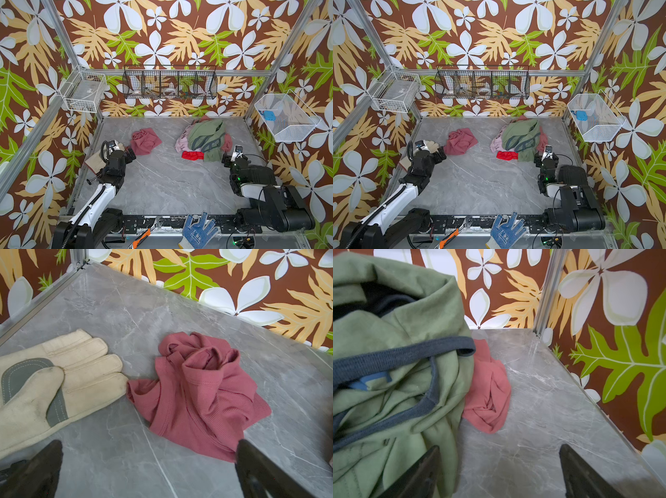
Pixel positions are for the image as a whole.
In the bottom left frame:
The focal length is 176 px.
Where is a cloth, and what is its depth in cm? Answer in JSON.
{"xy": [197, 394], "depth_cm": 23.2}
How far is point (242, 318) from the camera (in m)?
0.52
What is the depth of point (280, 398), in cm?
34.5
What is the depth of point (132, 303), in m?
0.41
